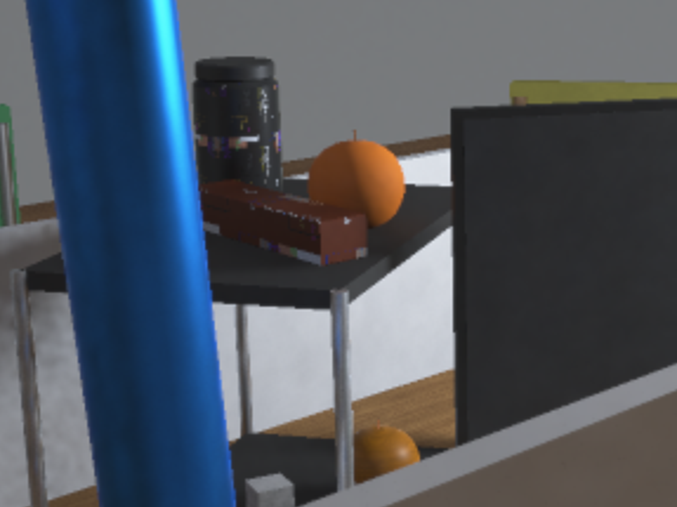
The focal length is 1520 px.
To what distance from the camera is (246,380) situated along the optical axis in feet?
5.341

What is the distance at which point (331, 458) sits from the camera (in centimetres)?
156.0

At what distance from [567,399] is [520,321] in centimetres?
8.5

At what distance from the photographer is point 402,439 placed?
142.5 centimetres

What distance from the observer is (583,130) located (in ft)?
4.048

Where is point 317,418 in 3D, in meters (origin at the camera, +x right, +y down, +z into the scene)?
(-0.023, 0.185, 1.723)

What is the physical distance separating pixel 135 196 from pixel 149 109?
4.8cm

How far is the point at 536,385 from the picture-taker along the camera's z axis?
4.196 ft

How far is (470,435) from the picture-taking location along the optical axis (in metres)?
1.278

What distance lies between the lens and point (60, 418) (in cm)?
163.9

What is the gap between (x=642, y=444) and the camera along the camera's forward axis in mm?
571

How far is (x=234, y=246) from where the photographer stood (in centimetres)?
128.2

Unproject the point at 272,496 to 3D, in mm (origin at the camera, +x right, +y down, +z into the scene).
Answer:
(-59, 220, 1403)

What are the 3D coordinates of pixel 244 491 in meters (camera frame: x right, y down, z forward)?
(-0.089, 0.229, 1.489)
